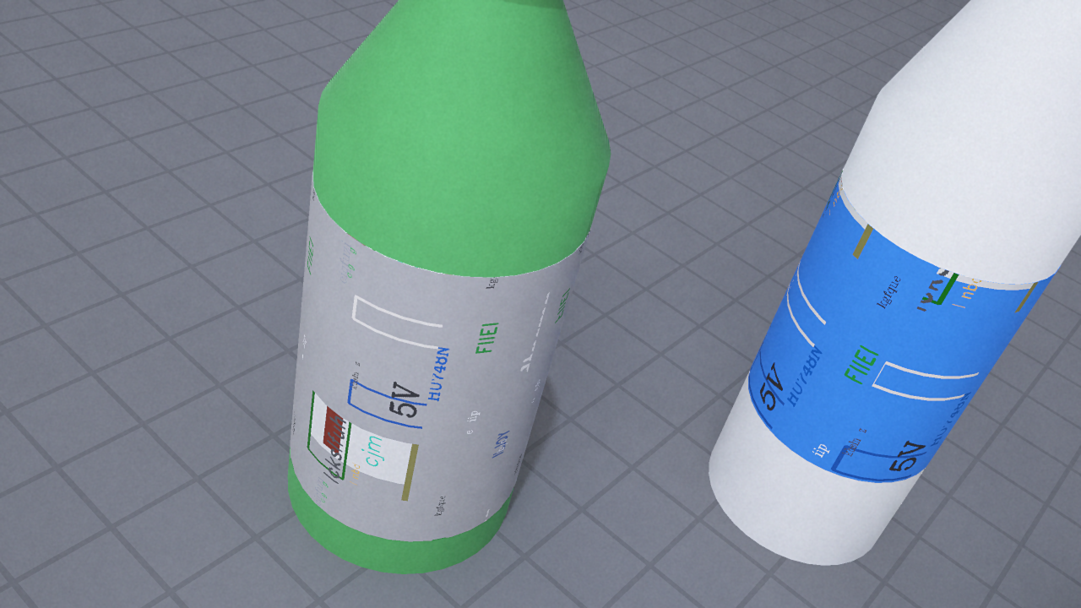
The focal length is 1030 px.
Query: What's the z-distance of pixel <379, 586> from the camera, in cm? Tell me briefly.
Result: The depth is 28.4 centimetres.
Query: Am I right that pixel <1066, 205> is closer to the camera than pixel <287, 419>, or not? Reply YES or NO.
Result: YES
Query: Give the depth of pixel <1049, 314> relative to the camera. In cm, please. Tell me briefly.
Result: Roughly 46.4 centimetres.
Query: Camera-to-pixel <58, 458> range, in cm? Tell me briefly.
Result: Roughly 29.4 centimetres from the viewpoint.
